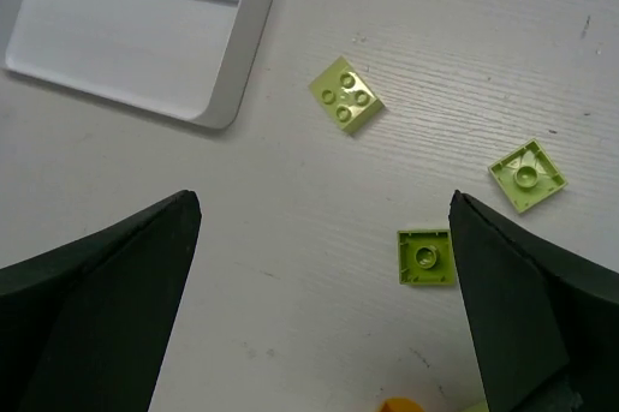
> Compared with 20 mm, is the green lego seen at 527,174 wider?
Yes.
> If the camera stays put, does the green lego seen at 527,174 need to go right or left to end up horizontally centred?
Left.
